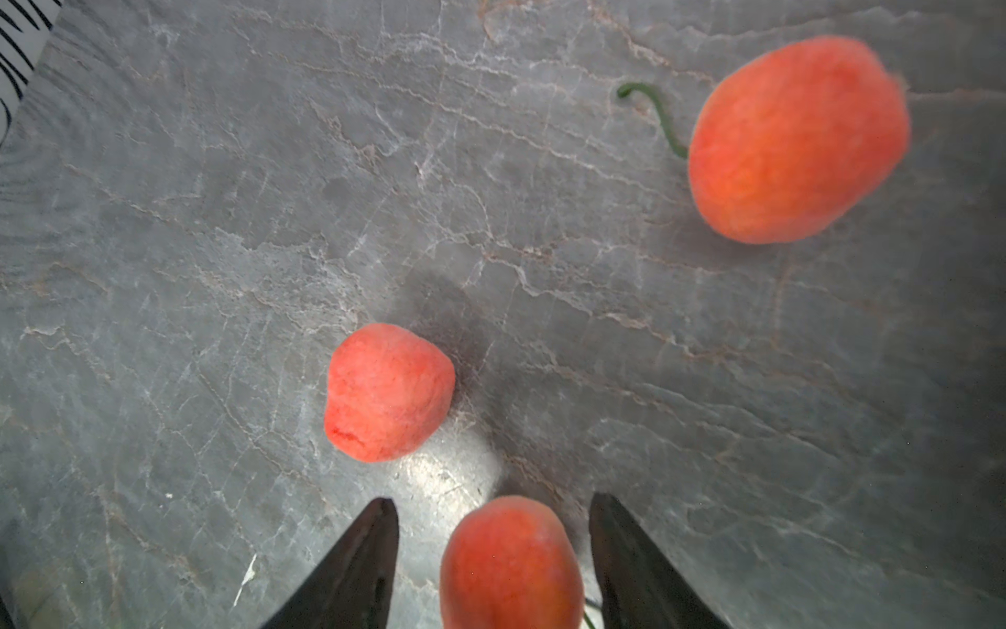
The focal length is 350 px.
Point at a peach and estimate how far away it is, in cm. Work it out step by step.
Pixel: (511, 584)
Endpoints: (441, 562), (576, 562)
Size in pixels = 576 − 441 = 135 px
Physical size ≈ 3.7 cm
Distance from the camera = focal length × physical size / size in pixels = 350 × 3.7 / 135 = 9.6 cm
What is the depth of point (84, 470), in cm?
19.7
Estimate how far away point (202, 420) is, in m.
0.172
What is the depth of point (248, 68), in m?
0.177
